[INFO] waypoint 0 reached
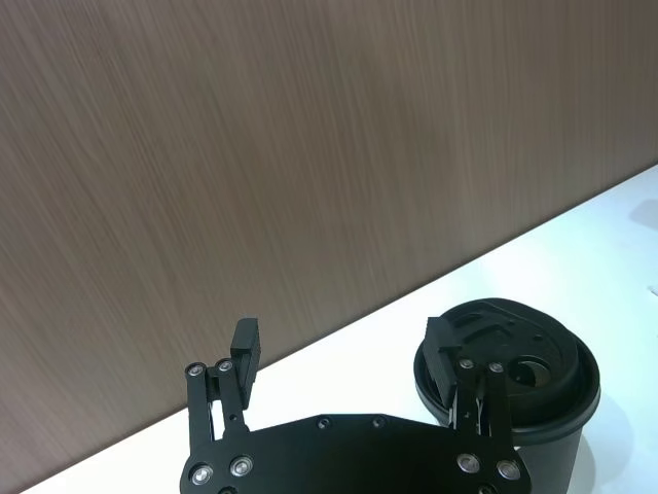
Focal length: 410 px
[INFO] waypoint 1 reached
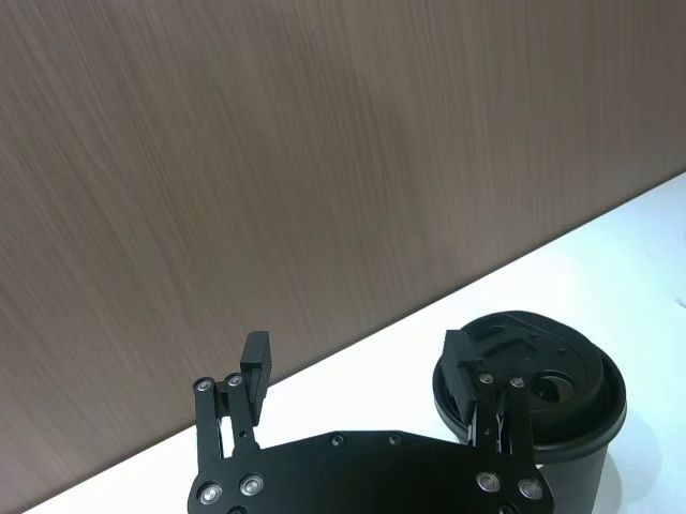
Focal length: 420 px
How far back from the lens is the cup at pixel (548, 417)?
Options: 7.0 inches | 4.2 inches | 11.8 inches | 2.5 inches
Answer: 7.0 inches
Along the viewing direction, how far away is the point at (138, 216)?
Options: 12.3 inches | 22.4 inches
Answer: 12.3 inches
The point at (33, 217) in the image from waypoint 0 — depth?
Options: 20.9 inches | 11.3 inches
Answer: 11.3 inches
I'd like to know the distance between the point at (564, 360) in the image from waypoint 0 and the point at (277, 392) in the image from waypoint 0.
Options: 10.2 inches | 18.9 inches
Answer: 10.2 inches
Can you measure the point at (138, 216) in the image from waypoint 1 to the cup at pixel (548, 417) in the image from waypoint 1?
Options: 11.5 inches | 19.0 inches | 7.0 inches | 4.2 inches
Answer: 11.5 inches
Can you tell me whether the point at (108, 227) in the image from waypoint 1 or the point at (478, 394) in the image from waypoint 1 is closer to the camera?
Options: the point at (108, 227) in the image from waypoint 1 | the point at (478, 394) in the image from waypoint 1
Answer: the point at (478, 394) in the image from waypoint 1
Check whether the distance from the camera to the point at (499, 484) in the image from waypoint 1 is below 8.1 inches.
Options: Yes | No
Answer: Yes
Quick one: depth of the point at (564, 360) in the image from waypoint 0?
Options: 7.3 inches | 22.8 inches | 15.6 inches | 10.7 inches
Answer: 7.3 inches
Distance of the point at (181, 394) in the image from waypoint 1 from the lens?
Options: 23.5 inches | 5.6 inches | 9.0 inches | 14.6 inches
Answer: 14.6 inches
